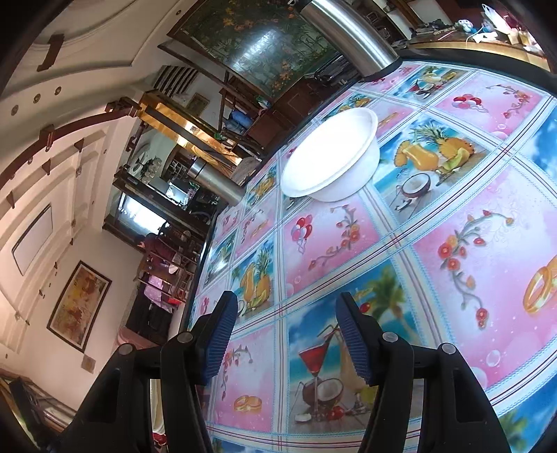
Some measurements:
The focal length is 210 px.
Compute the norm of the vector from pixel (210, 90) to pixel (132, 184). (in m) Format: JSON -> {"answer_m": 2.76}
Tell me how far it is between pixel (264, 134) and the white bowl at (331, 156). (in m) Format: JSON -> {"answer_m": 2.93}
Quick sanity check: pixel (298, 220) more than 0.18 m out from the camera? Format: JSON -> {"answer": true}
